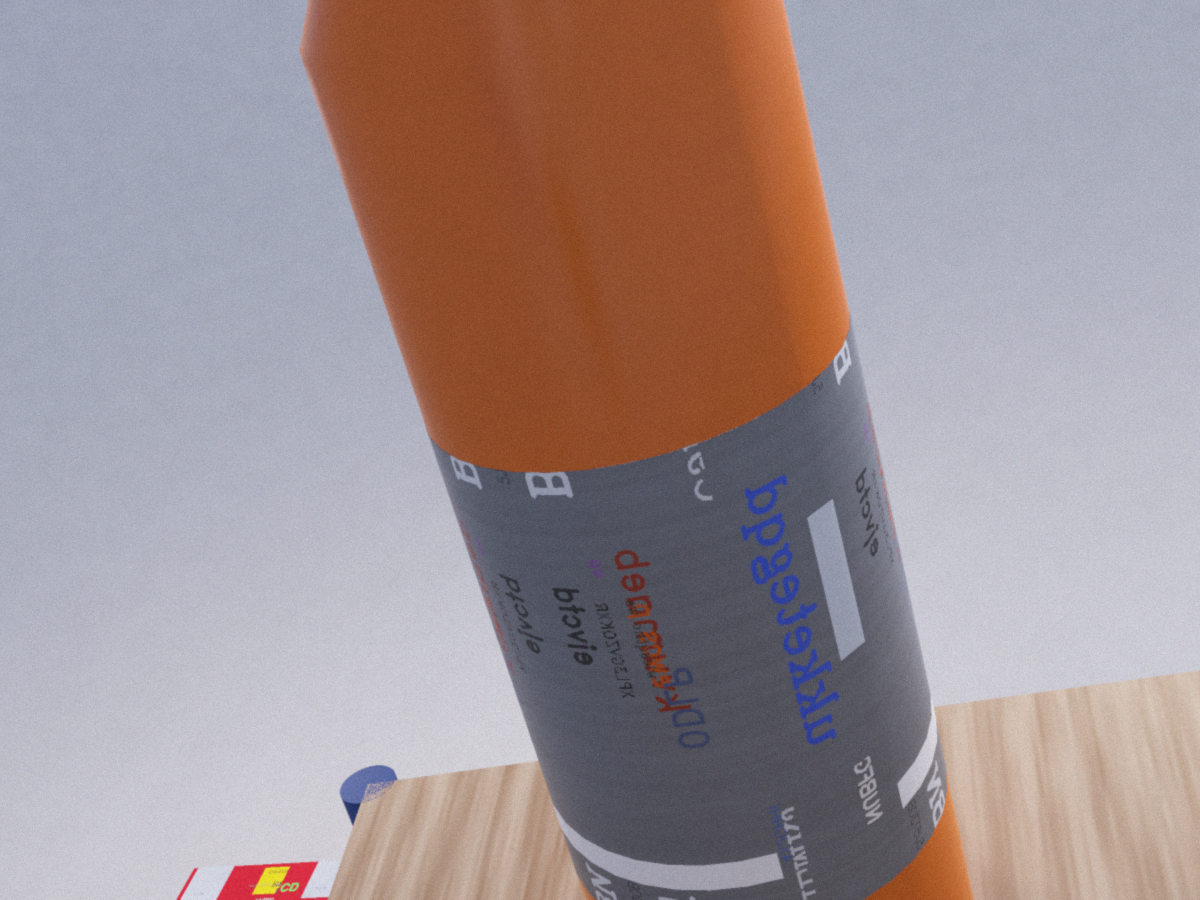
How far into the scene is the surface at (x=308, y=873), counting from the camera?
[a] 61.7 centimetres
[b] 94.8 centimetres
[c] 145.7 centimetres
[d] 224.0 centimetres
b
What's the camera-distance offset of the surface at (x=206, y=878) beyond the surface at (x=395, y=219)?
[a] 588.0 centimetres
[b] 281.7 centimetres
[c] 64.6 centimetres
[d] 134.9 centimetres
c
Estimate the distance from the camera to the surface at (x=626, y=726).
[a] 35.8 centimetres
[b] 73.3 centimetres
a
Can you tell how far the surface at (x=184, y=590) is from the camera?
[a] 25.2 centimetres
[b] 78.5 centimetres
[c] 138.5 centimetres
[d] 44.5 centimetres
c
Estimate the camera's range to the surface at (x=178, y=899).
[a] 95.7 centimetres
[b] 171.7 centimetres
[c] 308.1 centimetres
a
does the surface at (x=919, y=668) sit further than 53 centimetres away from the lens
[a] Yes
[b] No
b
